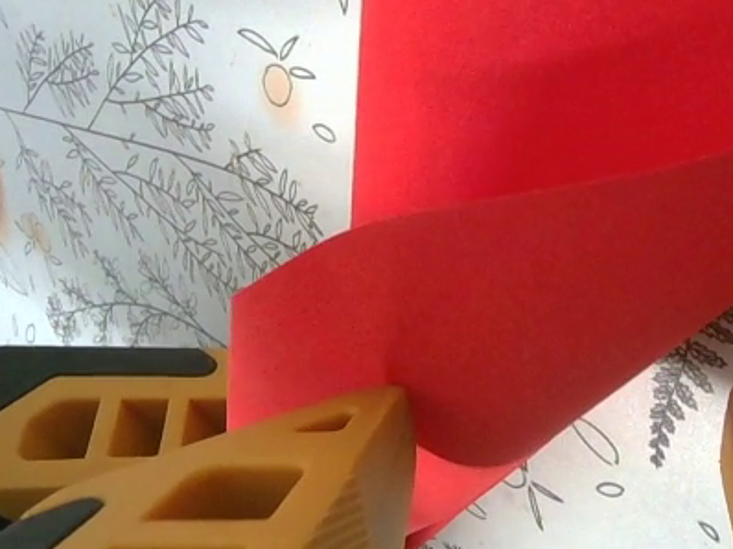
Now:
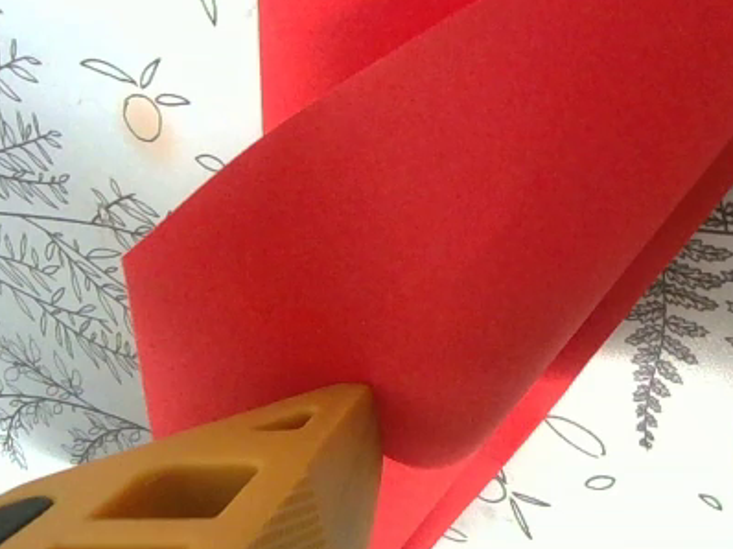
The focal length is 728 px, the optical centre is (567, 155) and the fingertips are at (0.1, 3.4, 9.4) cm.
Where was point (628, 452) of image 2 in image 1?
[640, 465]
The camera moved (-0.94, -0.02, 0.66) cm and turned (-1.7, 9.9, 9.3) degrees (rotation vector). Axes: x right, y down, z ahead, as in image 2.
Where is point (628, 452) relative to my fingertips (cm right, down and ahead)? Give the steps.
In image 1: (640, 465)
Lens distortion: small
With the camera's turn undone = (640, 465) rotated by (1.7, -9.9, -9.3) degrees = (561, 432)
Shift in x = 561 - 628 = -67 px
Pixels from centre = 561 - 567 = -6 px
Depth = (focal length * move right - pixels from centre * move ahead) / shift = (728 * (-0.94) - (-6) * 0.66) / (-67) = (-684.32 - (-3.96)) / (-67) = -680.36 / (-67) = 10.2 cm
Right of the camera = (x - centre x) * depth / focal length = (628 - 567) * 10.2 / 728 = 0.9 cm
Down from the camera = (y - centre y) * depth / focal length = (452 - 155) * 10.2 / 728 = 4.2 cm
Offset = (right, down, depth) - fingertips = (0.9, 4.2, 10.2) - (0.1, 3.4, 9.4) = (0.8, 0.8, 0.8) cm
Between the fingers? yes
